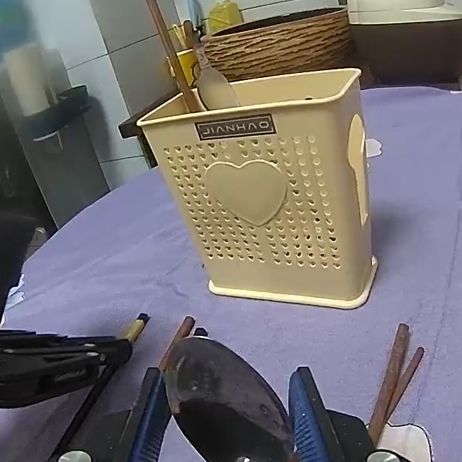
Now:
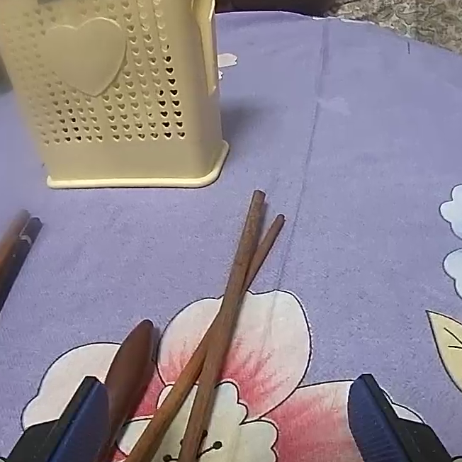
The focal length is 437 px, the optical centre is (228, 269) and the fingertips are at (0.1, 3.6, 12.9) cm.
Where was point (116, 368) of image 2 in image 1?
out of view
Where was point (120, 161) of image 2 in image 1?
[280, 279]
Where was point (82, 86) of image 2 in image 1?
[245, 215]
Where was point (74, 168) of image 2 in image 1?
[237, 280]
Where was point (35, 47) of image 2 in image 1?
[198, 176]
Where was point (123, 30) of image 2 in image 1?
[283, 173]
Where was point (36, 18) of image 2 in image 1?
[198, 152]
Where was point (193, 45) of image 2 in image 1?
[348, 188]
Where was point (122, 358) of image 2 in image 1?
out of view
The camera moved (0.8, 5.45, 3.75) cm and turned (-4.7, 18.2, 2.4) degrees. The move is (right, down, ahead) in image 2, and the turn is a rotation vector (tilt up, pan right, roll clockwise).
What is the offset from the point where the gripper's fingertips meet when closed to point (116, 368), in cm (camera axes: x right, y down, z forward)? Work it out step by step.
In image 1: out of view, so can't triangulate
Estimated depth ~ 17.2 cm
Right of the camera ~ -4.6 cm
Down from the camera ~ 4.1 cm
From the fingertips = (right, down, depth) - fingertips = (-4.6, 4.1, 17.2) - (0.1, 3.6, 12.9) = (-4.7, 0.5, 4.3) cm
If I closed now, would that point be between the fingertips? no
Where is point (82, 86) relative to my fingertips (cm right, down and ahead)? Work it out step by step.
In image 1: (245, 215)
Lens distortion: too large to triangulate
Estimated depth ~ 24.1 cm
Right of the camera ~ -9.0 cm
Down from the camera ~ -11.3 cm
From the fingertips = (right, down, depth) - fingertips = (-9.0, -11.3, 24.1) - (0.1, 3.6, 12.9) = (-9.1, -14.9, 11.2) cm
If I closed now, would that point be between the fingertips? no
